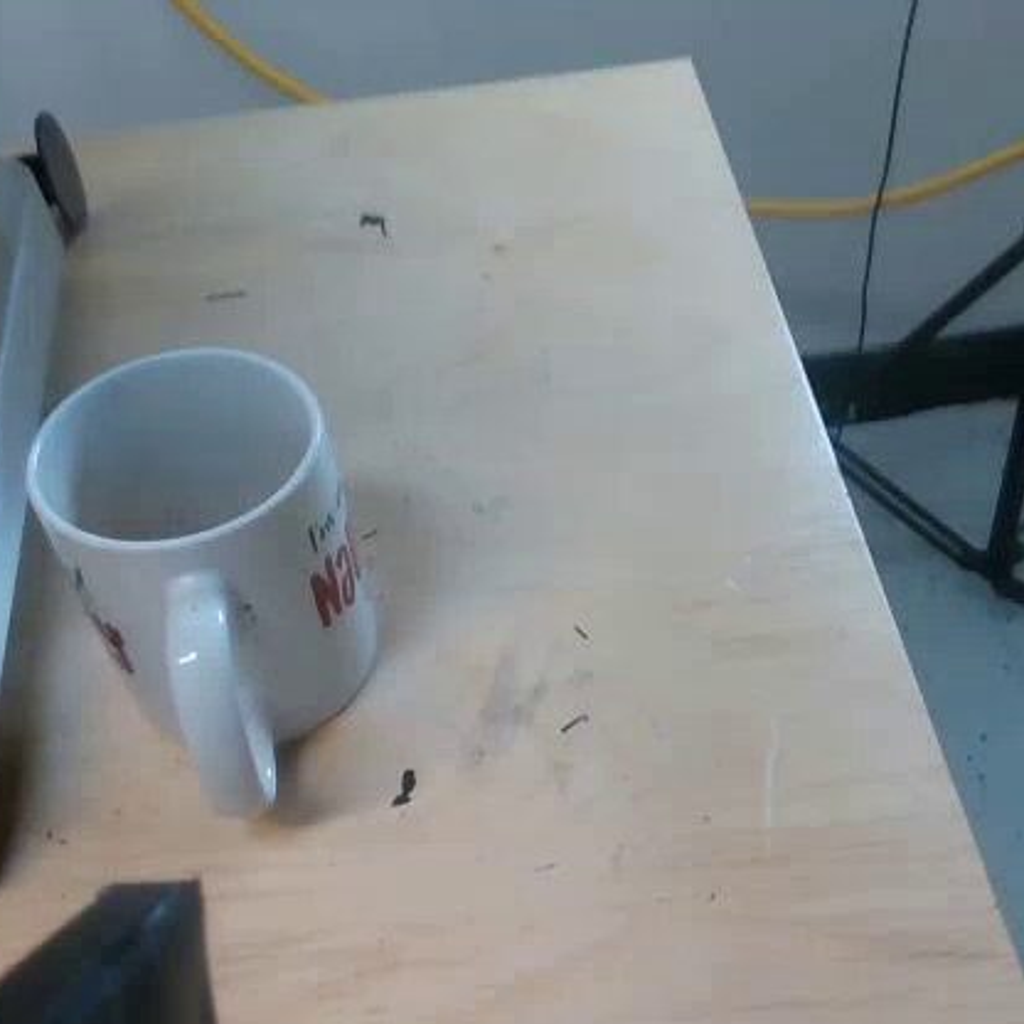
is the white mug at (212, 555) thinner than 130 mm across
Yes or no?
yes

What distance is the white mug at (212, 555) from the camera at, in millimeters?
around 403 mm

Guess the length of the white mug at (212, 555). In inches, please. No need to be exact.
around 5 in

